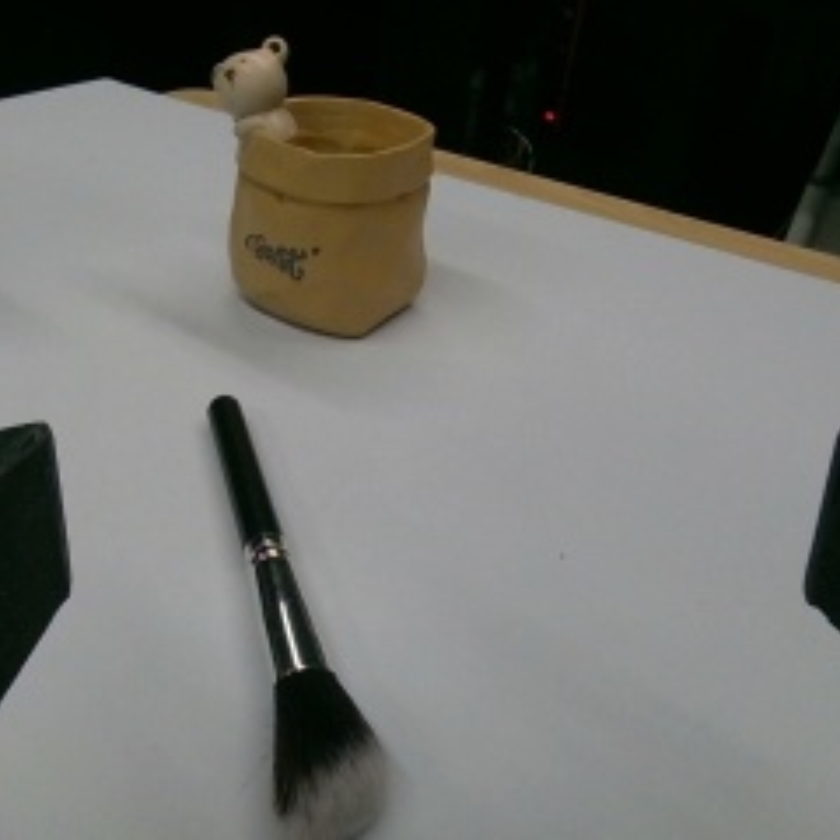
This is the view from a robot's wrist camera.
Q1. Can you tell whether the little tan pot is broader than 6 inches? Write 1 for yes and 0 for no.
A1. 0

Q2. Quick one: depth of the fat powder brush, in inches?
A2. 5.9 inches

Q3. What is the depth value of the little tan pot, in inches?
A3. 10.8 inches

